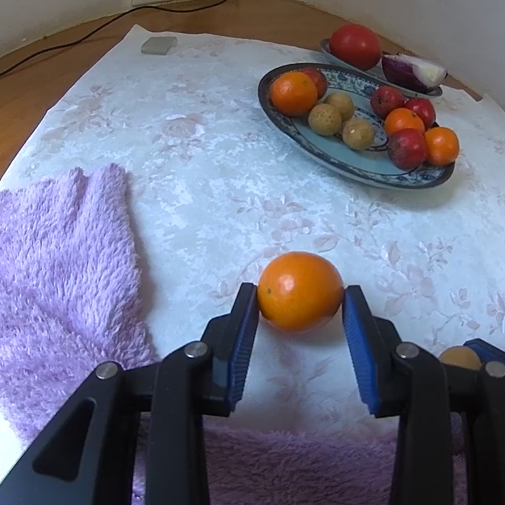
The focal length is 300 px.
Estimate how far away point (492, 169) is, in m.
0.29
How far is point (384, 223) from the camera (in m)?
0.19
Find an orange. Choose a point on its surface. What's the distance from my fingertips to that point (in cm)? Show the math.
Where the fingertips would meet: pixel (296, 294), depth ≈ 13.1 cm
Orange: pixel (299, 290), depth ≈ 10.4 cm
Forward = object depth - fingertip depth = 10.4 - 13.1 = -2.7 cm
Right of the fingertips ≈ 0.1 cm
Down from the fingertips ≈ -0.8 cm
Distance = √(forward² + right² + down²) = √((-2.7)² + 0.1² + (-0.8)²) = 2.8 cm
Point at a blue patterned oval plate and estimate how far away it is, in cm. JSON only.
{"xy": [360, 175], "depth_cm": 17.8}
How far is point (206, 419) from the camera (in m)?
0.09
